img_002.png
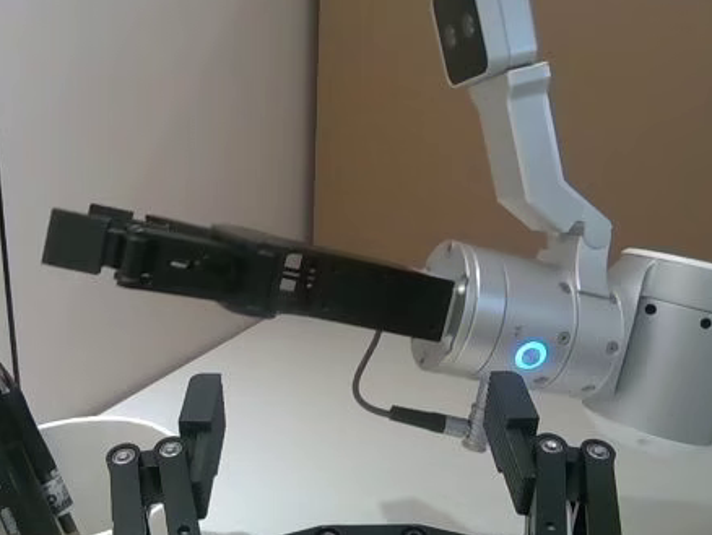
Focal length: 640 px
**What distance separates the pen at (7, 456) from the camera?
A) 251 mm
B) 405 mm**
A

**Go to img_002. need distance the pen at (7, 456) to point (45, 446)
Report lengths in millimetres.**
19 mm

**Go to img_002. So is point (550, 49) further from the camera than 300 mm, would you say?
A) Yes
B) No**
A

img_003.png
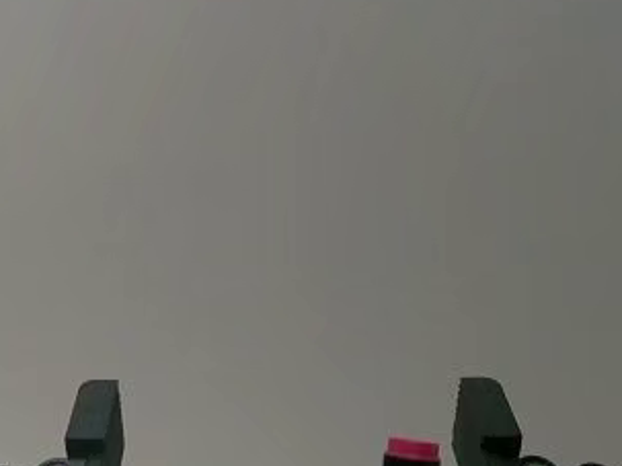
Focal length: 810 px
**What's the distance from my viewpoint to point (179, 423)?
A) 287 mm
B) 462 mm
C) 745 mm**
B

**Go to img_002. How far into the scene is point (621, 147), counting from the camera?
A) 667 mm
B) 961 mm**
A

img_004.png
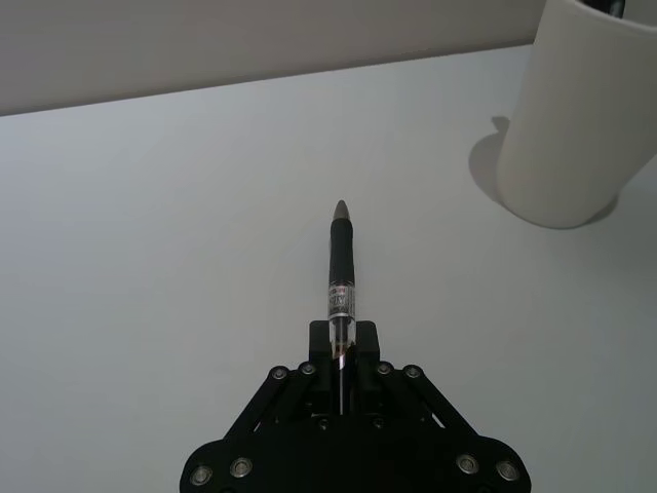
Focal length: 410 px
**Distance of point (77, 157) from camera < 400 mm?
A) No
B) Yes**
B

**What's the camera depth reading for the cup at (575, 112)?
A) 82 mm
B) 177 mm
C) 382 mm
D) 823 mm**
B

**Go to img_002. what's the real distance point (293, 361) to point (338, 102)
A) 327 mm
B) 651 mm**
A

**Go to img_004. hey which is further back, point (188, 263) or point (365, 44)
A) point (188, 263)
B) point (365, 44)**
B

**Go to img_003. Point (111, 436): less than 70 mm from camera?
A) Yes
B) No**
B

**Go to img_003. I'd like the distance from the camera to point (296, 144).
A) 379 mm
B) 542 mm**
A

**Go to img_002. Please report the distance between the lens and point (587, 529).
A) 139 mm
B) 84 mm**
A

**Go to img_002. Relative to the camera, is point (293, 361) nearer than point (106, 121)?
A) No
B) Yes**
A

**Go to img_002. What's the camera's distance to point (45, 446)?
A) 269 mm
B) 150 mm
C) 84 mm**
A

